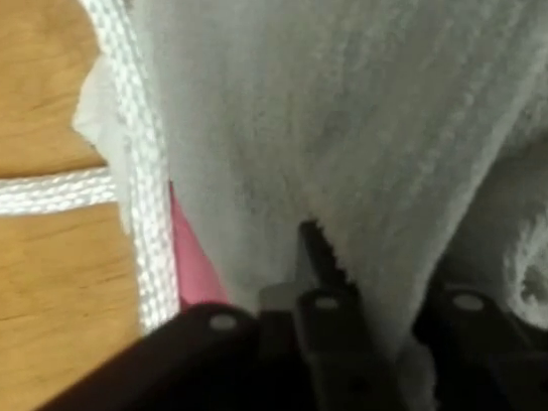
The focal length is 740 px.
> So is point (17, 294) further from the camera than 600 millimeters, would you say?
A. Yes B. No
B.
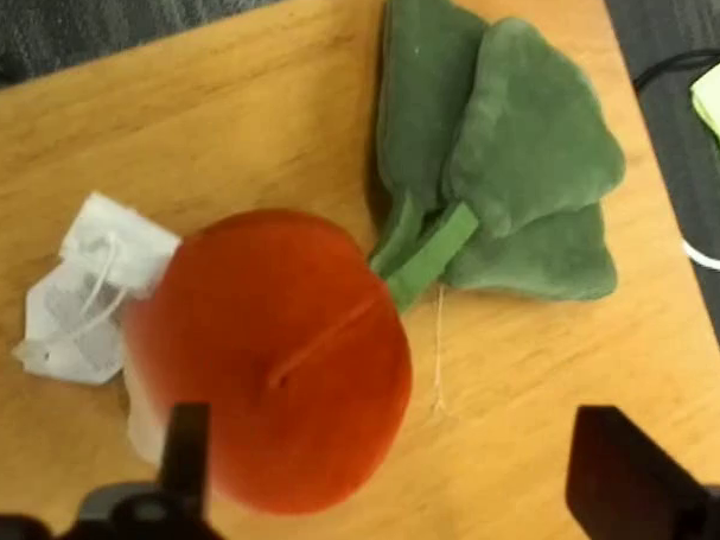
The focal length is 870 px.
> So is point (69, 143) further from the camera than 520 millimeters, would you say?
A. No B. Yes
A.
